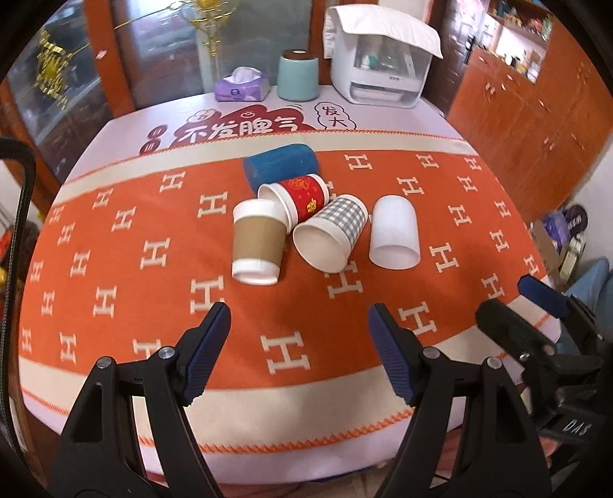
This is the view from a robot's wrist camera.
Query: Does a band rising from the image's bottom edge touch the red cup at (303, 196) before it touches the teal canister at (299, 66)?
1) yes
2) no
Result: 1)
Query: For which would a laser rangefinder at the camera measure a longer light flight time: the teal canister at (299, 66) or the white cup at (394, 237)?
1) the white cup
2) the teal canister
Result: 2)
